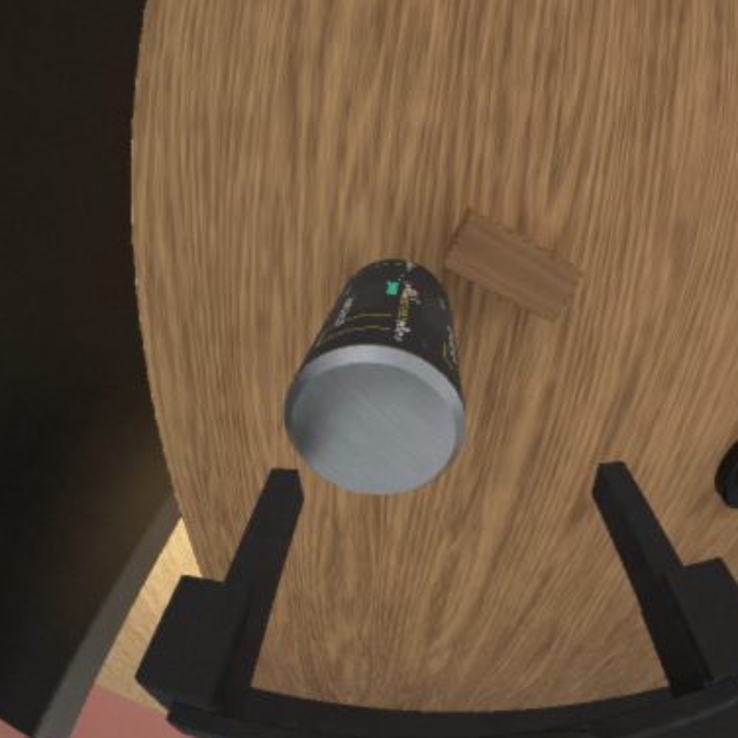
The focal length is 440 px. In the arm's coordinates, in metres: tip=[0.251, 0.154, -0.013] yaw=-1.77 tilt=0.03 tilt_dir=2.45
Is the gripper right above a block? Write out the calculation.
Block: pixel (511, 265)
Going straight down, the gripper lands at: (449, 464)
Offset right in the image ≈ 0.036 m
Offset up in the image ≈ 0.049 m
Image right, in the arm's axes = (cos(yaw), sin(yaw)) = (cos(-1.77), sin(-1.77)) = (-0.198, -0.980)
Image up, in the arm's axes = (-sin(yaw), cos(yaw)) = (0.980, -0.198)
Move = offset right × image right + offset up × image up = 0.036 × (-0.198, -0.980) + 0.049 × (0.980, -0.198) = (0.041, -0.045) m
Goal = tip + move = (0.251, 0.154) + (0.041, -0.045) = (0.292, 0.109) m
Distance to move = √(0.041² + (-0.045)²) = 0.061 m
Lined up (within 0.02 m)? 0.061 ≥ 0.02, so no
